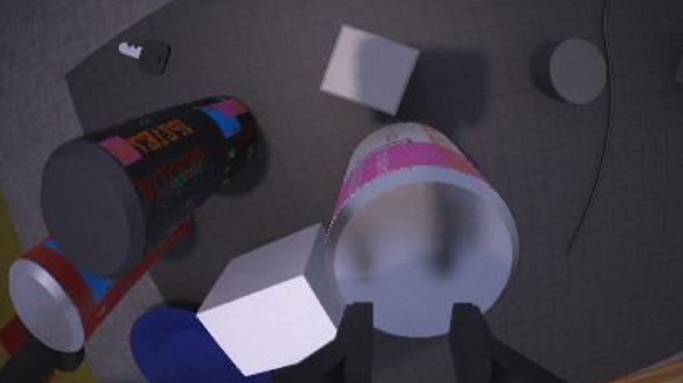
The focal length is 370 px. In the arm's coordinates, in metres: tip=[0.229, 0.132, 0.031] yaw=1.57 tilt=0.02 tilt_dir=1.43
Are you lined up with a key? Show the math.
Key: pixel (149, 56)
Going straight down, the gripper lands at: (408, 289)
Error right in the picture: about -0.161 m
Error up in the picture: about 0.100 m
Picture right, in the arm's axes = (cos(yaw), sin(yaw)) = (cos(1.57), sin(1.57)) = (0.001, 1.000)
Picture up, in the arm's axes = (-sin(yaw), cos(yaw)) = (-1.000, 0.001)
Move = error right * picture right + error up * picture up = -0.161 * (0.001, 1.000) + 0.100 * (-1.000, 0.001) = (-0.100, -0.161) m
Goal = tip + move = (0.229, 0.132) + (-0.100, -0.161) = (0.129, -0.029) m
Length of the move = sqrt((-0.100)^2 + (-0.161)^2) = 0.190 m
Lined up (within 0.02 m)? 0.190 >= 0.02, so no
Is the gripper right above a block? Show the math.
Block: pixel (273, 303)
Going straight down, the gripper lands at: (408, 289)
Error right in the picture: about -0.068 m
Error up in the picture: about -0.039 m
Picture right, in the arm's axes = (cos(yaw), sin(yaw)) = (cos(1.57), sin(1.57)) = (0.001, 1.000)
Picture up, in the arm's axes = (-sin(yaw), cos(yaw)) = (-1.000, 0.001)
Move = error right * picture right + error up * picture up = -0.068 * (0.001, 1.000) + (-0.039) * (-1.000, 0.001) = (0.039, -0.068) m
Goal = tip + move = (0.229, 0.132) + (0.039, -0.068) = (0.268, 0.064) m
Length of the move = sqrt(0.039^2 + (-0.068)^2) = 0.078 m
Lined up (within 0.02 m)? 0.078 >= 0.02, so no
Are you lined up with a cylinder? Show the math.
Cylinder: pixel (568, 71)
Going straight down, the gripper lands at: (408, 289)
Error right in the picture: about 0.091 m
Error up in the picture: about 0.087 m
Picture right, in the arm's axes = (cos(yaw), sin(yaw)) = (cos(1.57), sin(1.57)) = (0.001, 1.000)
Picture up, in the arm's axes = (-sin(yaw), cos(yaw)) = (-1.000, 0.001)
Move = error right * picture right + error up * picture up = 0.091 * (0.001, 1.000) + 0.087 * (-1.000, 0.001) = (-0.087, 0.091) m
Goal = tip + move = (0.229, 0.132) + (-0.087, 0.091) = (0.142, 0.223) m
Length of the move = sqrt((-0.087)^2 + 0.091^2) = 0.126 m
Lined up (within 0.02 m)? 0.126 >= 0.02, so no
